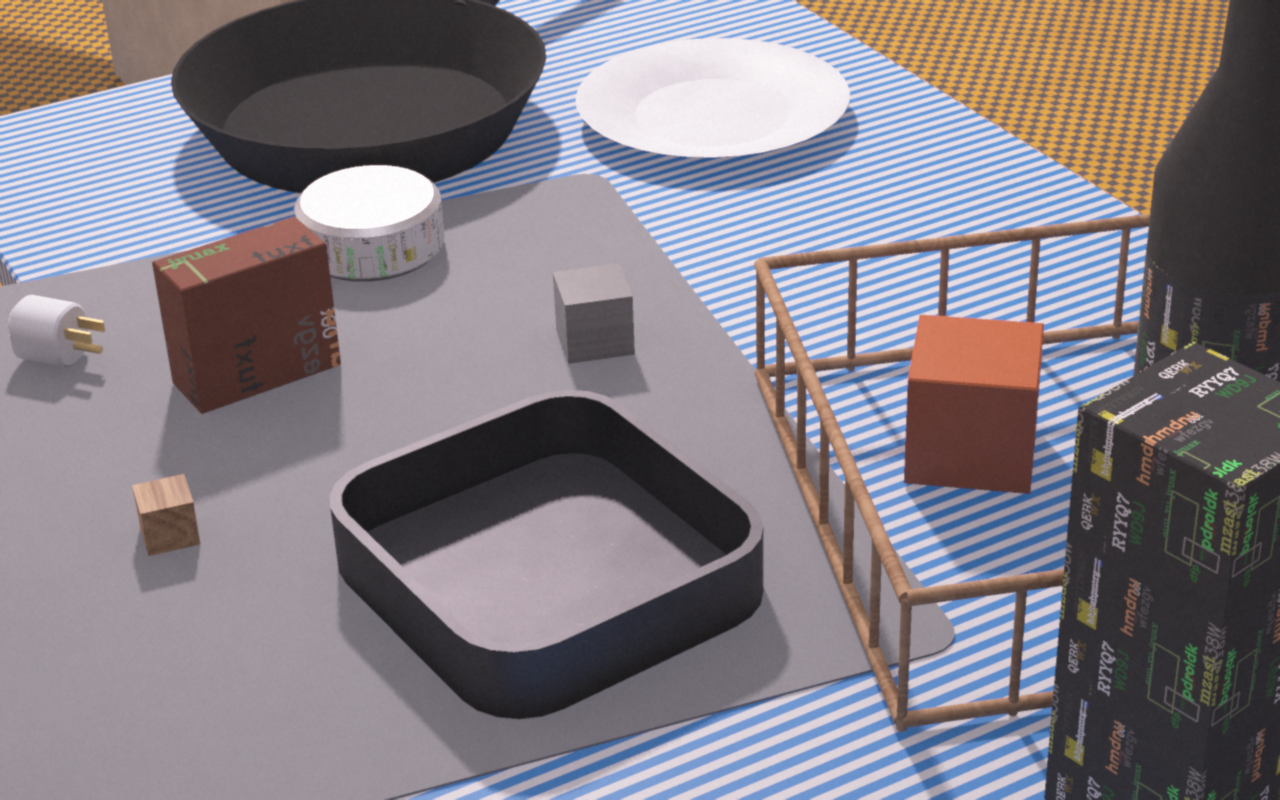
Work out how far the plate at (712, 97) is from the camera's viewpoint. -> That's 148.7 cm.
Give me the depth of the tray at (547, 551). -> I'd say 107.5 cm.
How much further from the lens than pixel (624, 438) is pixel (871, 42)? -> Roughly 200.2 cm farther from the camera.
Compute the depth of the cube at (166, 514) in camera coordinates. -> Approximately 107.9 cm.
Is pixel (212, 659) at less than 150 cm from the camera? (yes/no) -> yes
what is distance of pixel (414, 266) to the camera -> 130.5 cm or so.
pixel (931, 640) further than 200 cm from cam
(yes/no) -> no
